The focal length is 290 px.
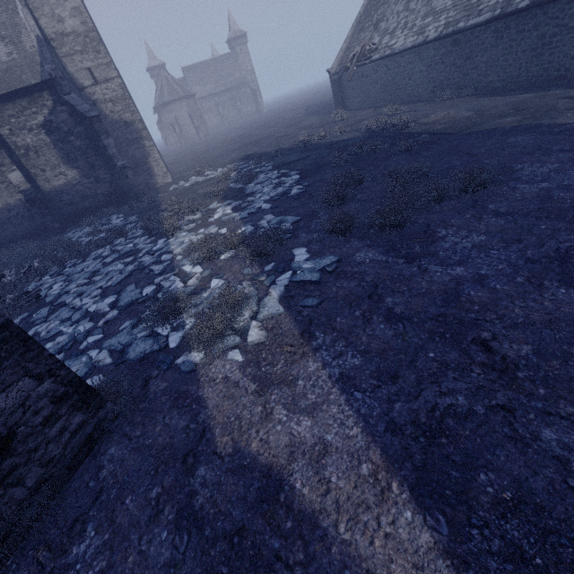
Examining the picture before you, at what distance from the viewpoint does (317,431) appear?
3082mm

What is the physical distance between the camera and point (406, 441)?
276 cm

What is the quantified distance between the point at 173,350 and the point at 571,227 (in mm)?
6763

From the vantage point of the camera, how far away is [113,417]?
4.02 m

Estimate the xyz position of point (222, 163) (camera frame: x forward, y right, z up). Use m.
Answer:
(20.95, -4.68, 9.00)

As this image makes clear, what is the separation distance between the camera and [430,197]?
639 centimetres

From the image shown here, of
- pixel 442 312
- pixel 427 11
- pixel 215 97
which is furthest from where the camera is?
pixel 215 97

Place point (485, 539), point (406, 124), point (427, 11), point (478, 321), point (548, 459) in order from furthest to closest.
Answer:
point (427, 11) > point (406, 124) > point (478, 321) > point (548, 459) > point (485, 539)

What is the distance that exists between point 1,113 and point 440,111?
22363 mm

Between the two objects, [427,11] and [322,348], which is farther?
[427,11]

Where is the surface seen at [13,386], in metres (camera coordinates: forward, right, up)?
(3.04, -2.90, -1.05)

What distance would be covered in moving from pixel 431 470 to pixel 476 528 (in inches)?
17.5

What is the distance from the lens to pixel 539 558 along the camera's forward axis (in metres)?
1.95

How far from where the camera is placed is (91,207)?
18203mm

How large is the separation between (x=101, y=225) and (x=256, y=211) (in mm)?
10531

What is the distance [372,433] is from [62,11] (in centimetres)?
2476

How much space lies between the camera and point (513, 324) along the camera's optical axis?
3.44m

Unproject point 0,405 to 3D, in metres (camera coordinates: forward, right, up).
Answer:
(2.94, -2.93, -1.22)

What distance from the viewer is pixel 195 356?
4.17m

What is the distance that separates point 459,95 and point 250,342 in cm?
1873

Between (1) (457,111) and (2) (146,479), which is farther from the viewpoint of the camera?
(1) (457,111)

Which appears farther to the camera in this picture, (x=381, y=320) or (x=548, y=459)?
(x=381, y=320)

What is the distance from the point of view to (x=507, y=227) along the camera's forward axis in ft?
16.4
